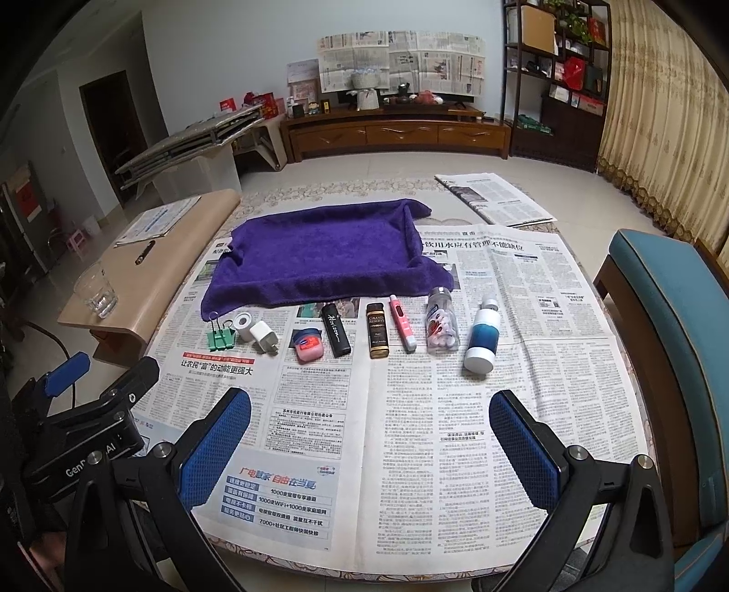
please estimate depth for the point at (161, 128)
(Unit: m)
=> 1.97
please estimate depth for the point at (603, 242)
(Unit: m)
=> 1.16
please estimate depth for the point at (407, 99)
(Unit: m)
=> 1.66
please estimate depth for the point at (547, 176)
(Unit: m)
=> 1.71
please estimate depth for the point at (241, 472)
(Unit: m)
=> 0.25
